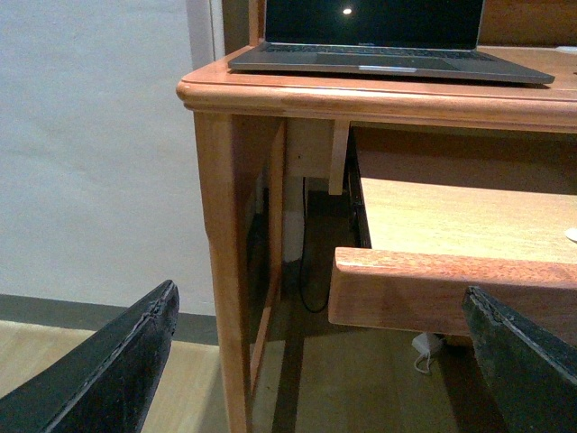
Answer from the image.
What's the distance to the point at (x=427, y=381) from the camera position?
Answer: I'd estimate 0.884 metres.
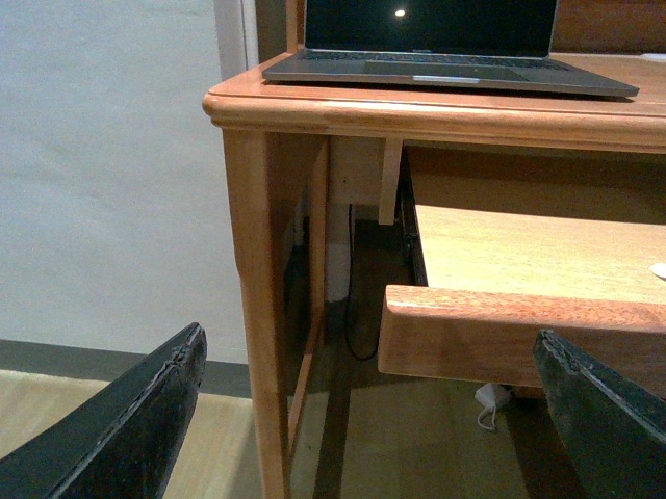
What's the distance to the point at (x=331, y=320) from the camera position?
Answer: I'd estimate 1.093 metres.
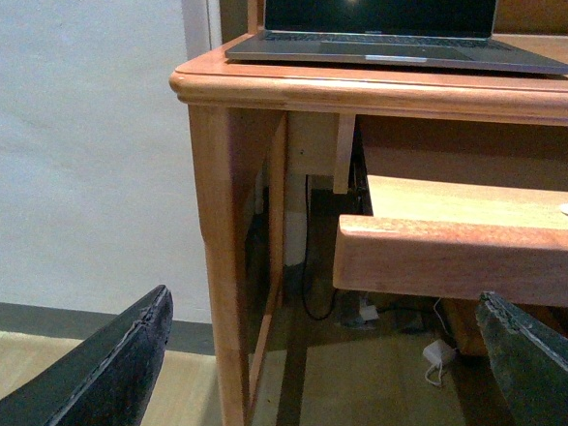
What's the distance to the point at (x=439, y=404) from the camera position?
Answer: I'd estimate 0.848 metres.
